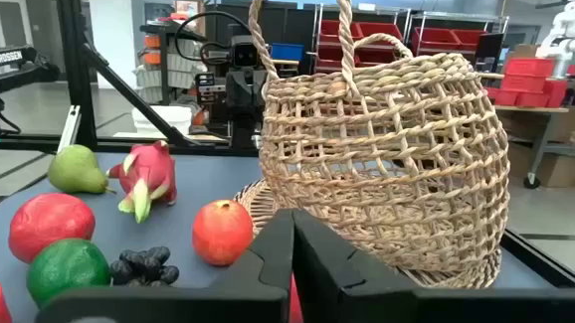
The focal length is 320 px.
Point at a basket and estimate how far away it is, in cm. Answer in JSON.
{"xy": [386, 145], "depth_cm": 30.1}
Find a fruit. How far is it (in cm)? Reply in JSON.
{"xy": [54, 218], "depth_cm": 33.6}
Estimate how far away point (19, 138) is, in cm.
74.4
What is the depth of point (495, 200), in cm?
32.5
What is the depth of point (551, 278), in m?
0.363
